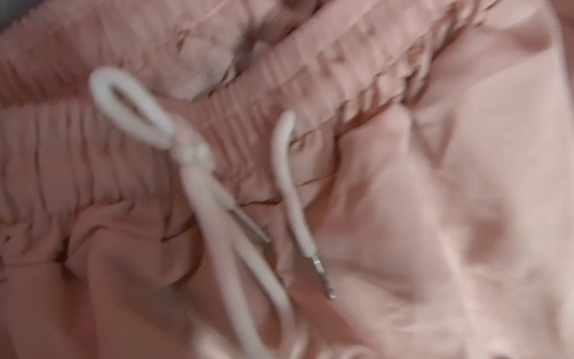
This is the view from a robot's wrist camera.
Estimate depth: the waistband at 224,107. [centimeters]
12.6cm from the camera.
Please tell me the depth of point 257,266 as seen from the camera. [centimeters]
Depth: 11.6cm.
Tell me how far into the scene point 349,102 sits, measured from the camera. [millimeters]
Around 117mm.
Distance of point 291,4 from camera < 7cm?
nope
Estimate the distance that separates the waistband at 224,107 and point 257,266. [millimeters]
That's roughly 51mm.
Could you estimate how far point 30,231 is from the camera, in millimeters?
127mm from the camera.
